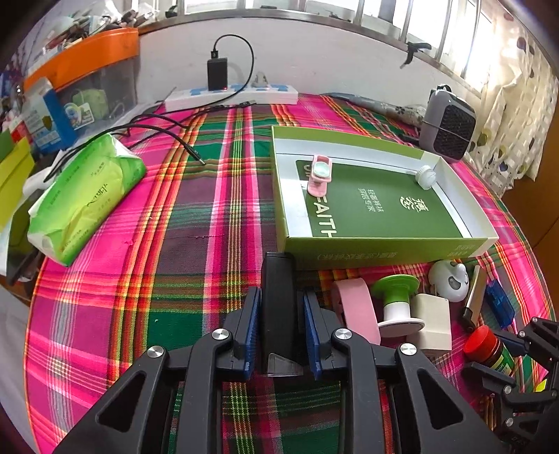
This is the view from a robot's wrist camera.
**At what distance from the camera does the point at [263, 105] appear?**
33.9 centimetres

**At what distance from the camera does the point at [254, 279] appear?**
13.6 centimetres

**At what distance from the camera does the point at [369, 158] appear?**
23.2 centimetres

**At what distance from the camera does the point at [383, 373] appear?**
6.1 centimetres

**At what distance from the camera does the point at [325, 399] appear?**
9.3 centimetres

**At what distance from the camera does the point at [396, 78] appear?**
39.7 centimetres

